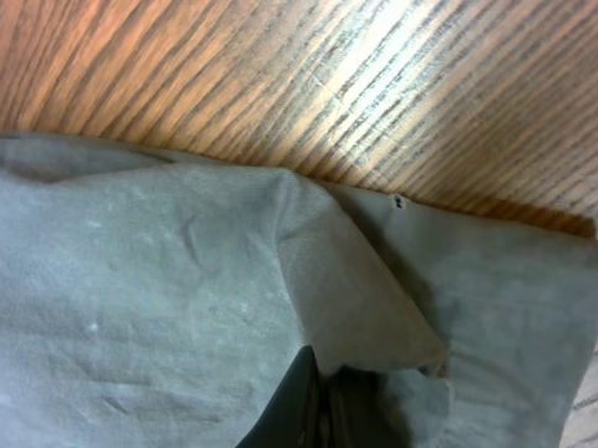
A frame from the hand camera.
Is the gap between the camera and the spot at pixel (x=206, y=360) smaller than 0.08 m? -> Nope.
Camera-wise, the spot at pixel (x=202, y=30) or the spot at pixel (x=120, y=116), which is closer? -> The spot at pixel (x=202, y=30) is closer.
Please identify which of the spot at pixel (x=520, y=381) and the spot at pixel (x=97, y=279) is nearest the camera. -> The spot at pixel (x=520, y=381) is closer to the camera.
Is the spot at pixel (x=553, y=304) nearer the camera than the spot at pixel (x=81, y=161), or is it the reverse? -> The spot at pixel (x=553, y=304) is in front.
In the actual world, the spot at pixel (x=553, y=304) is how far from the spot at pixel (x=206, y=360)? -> The distance is about 0.118 m.
